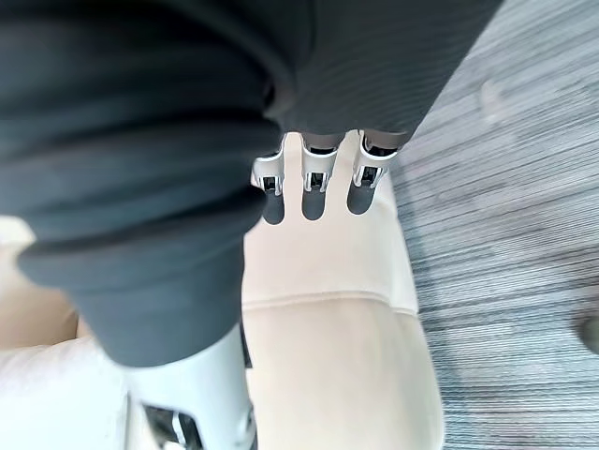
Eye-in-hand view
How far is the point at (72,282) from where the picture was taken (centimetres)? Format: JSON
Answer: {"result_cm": 5.2}
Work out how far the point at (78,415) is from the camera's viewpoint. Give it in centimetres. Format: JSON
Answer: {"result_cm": 31.2}
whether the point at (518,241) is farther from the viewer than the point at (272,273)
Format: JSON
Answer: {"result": true}
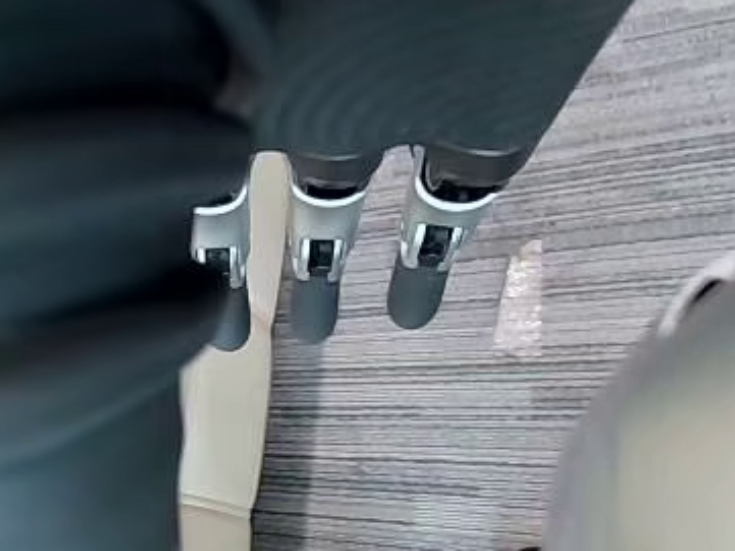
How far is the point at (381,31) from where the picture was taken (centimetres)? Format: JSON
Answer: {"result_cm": 7.0}
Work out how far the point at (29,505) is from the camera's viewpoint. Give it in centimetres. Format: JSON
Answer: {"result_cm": 4.8}
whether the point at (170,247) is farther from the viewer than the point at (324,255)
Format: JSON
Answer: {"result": false}
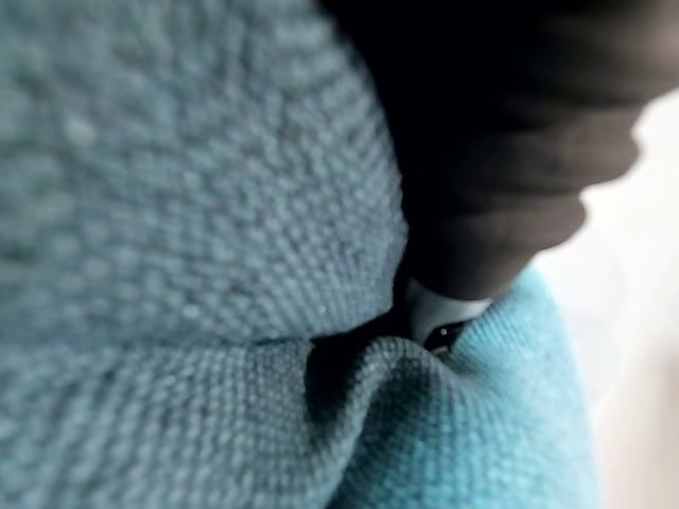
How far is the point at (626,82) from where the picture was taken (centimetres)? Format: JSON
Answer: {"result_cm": 4.1}
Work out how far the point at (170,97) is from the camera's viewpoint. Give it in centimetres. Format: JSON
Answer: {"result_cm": 4.0}
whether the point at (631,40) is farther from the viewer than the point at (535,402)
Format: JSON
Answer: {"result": false}
